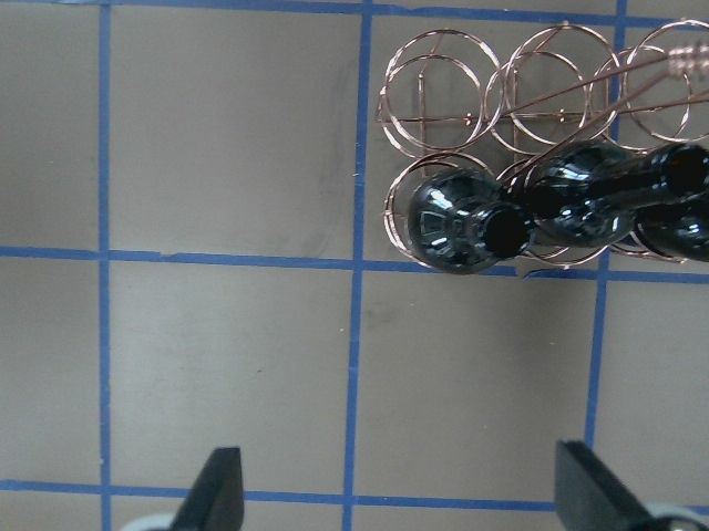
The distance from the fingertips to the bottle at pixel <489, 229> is 12 cm.
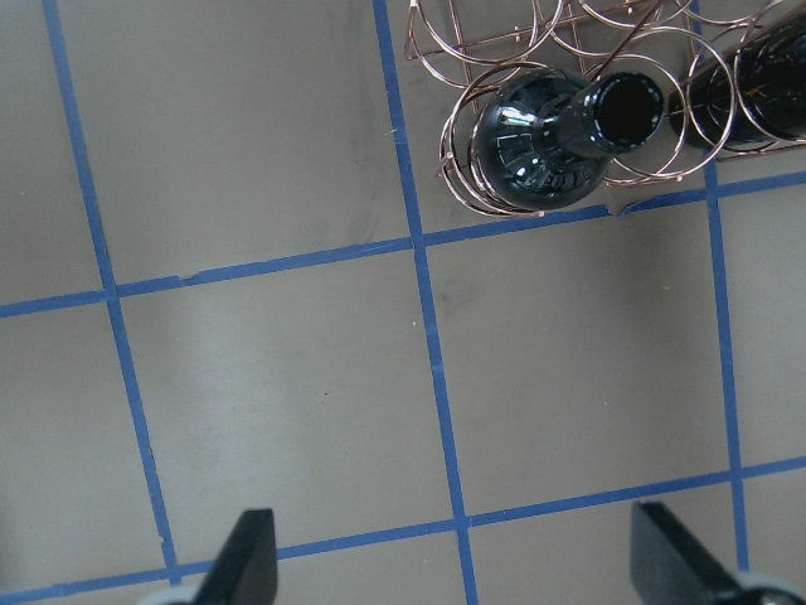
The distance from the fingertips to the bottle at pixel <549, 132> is 18 cm.
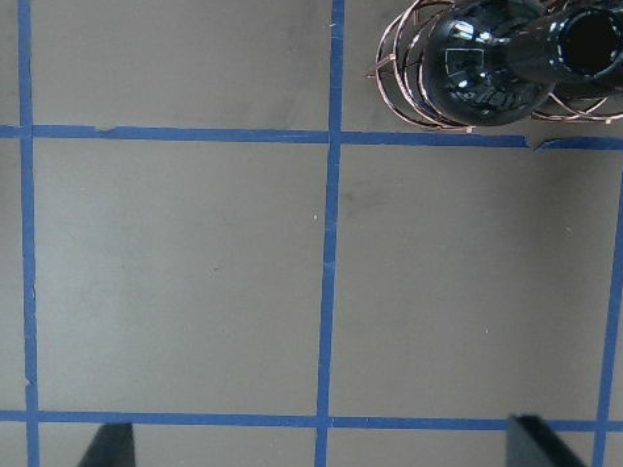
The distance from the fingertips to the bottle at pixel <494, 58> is 21 cm.
